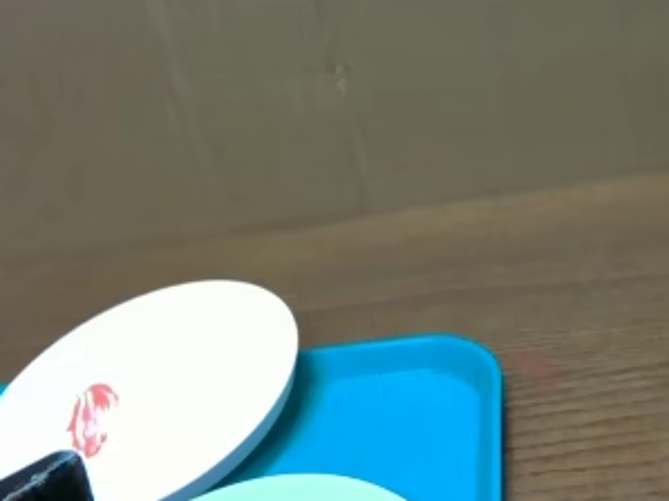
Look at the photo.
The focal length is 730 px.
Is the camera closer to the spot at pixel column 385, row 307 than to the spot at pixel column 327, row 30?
Yes.
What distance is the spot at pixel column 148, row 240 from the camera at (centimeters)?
72.5 cm.
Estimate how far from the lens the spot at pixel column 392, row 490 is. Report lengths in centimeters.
34.5 cm.
